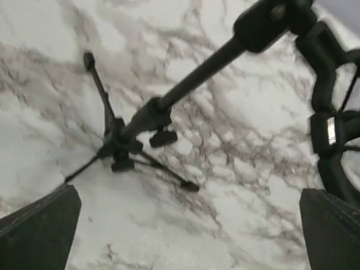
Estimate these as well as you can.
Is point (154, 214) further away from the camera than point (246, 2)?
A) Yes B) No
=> B
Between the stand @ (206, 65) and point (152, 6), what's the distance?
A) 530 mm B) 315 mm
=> B
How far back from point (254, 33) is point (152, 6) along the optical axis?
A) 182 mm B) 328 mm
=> B
